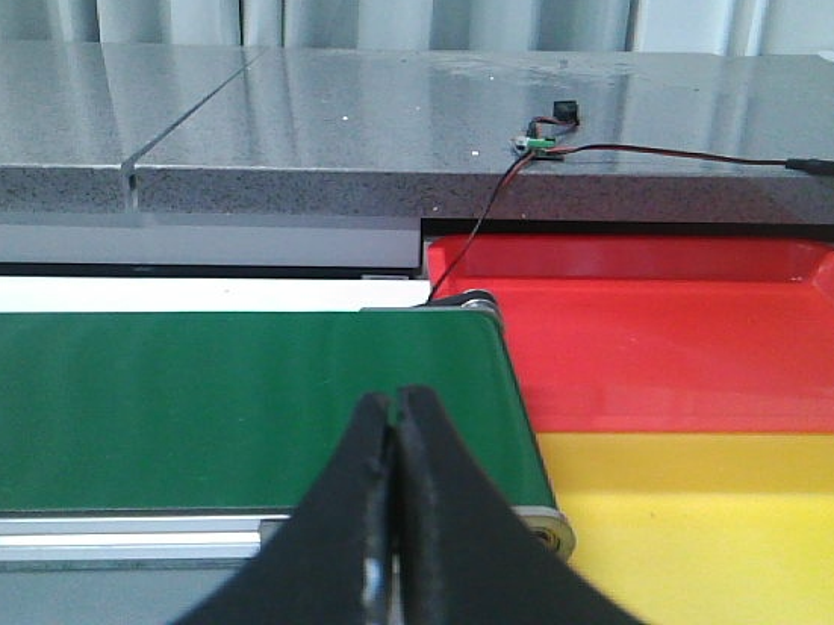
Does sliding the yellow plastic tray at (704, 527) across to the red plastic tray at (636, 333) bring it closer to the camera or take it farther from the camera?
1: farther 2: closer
1
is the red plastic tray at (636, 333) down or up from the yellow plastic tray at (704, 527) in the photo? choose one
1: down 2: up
2
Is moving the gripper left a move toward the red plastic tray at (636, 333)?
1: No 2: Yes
1
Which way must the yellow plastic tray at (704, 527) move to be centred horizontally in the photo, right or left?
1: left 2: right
1
